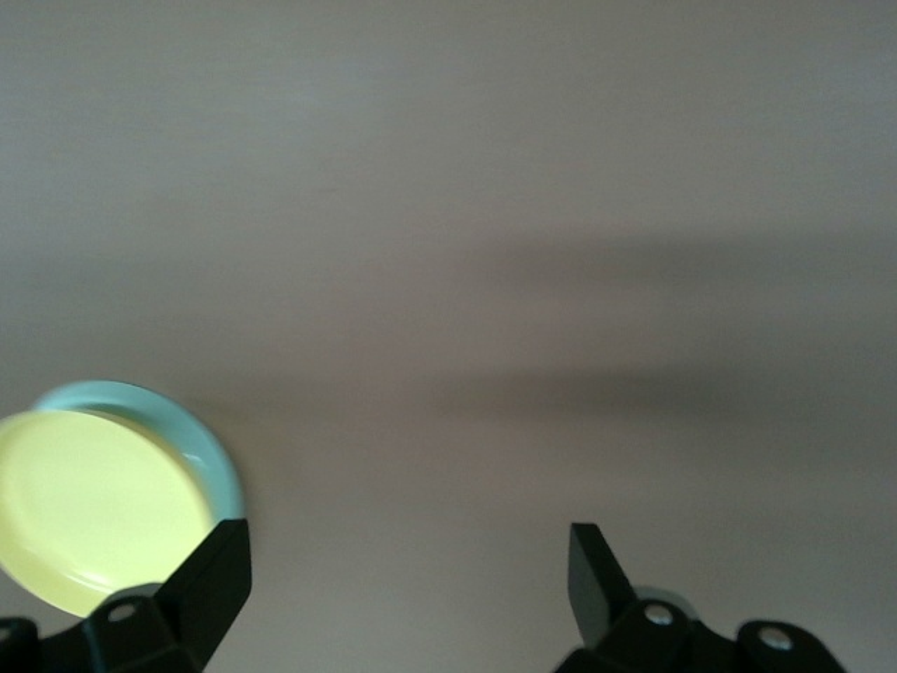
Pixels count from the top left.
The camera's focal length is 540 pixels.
Prompt: What's the distance between the gripper's fingertips and the yellow plate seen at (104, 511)? [centimeters]
Response: 35.2 cm

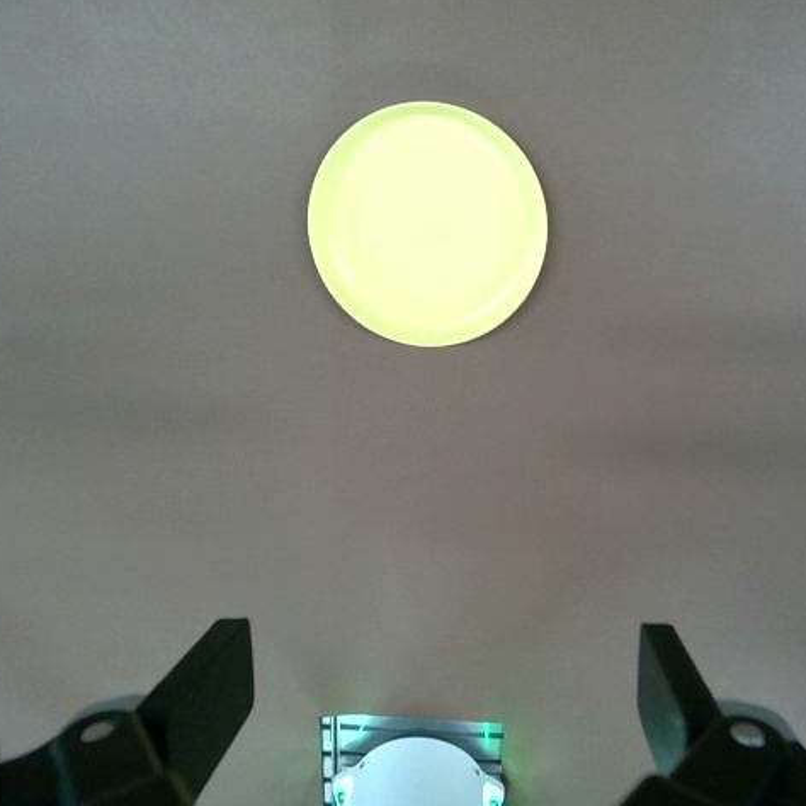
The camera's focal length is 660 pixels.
Prompt: What's the distance between the gripper's fingertips and the yellow plate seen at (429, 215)? [centimeters]
Response: 41.1 cm

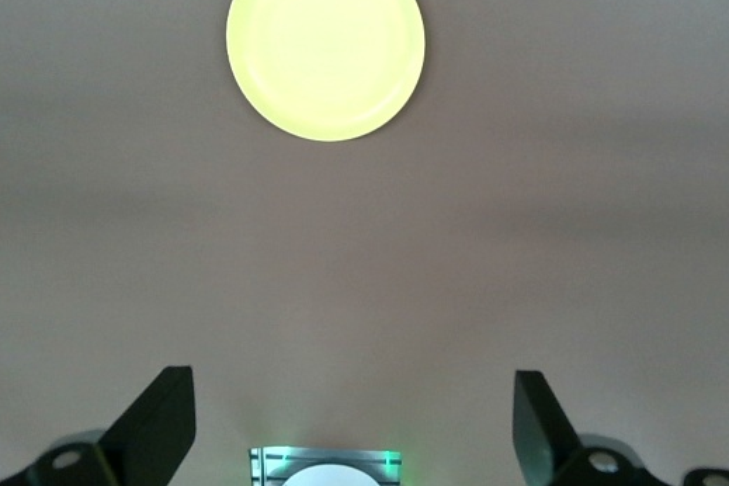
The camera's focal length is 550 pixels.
Prompt: What's the distance between the gripper's fingertips and the yellow plate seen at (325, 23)? [centimeters]
Response: 41.3 cm

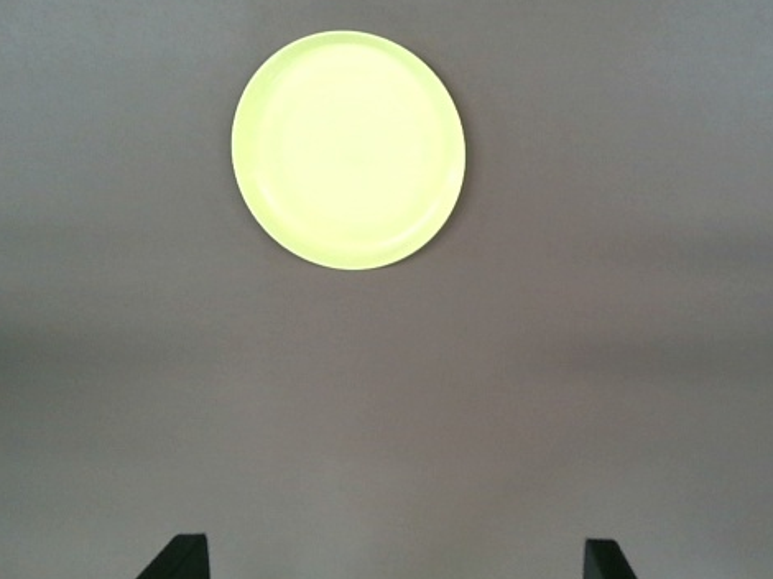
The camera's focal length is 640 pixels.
Prompt: What's the distance between the gripper's fingertips and the yellow plate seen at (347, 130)? [centimeters]
Response: 41.3 cm

